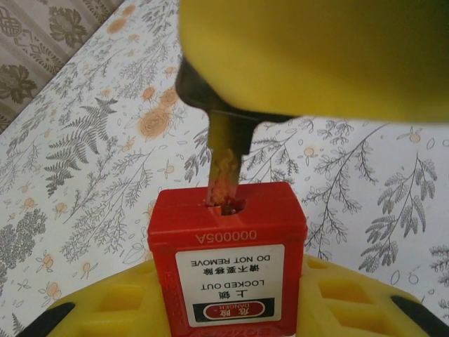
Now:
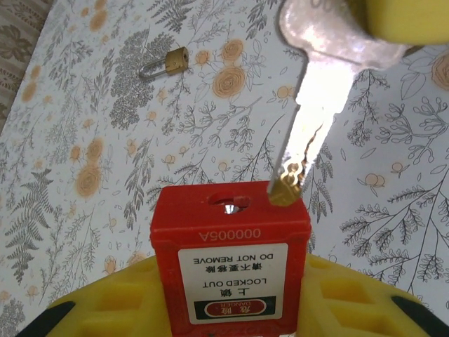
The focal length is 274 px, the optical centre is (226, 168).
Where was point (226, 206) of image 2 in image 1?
moved
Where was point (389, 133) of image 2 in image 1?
out of view
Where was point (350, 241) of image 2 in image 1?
[439, 267]
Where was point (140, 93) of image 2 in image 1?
hidden
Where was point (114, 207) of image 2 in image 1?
[176, 155]
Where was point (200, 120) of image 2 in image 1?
hidden
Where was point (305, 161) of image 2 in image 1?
moved
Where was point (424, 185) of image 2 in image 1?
out of view
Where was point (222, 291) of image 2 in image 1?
moved
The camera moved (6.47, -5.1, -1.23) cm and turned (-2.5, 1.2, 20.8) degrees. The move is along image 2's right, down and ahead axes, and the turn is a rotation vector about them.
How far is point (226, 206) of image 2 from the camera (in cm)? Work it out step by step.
In image 1: it moved, so can't triangulate
Depth by eye ≈ 7.0 cm
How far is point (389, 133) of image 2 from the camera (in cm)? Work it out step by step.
In image 1: out of view, so can't triangulate
Depth by eye ≈ 21.7 cm
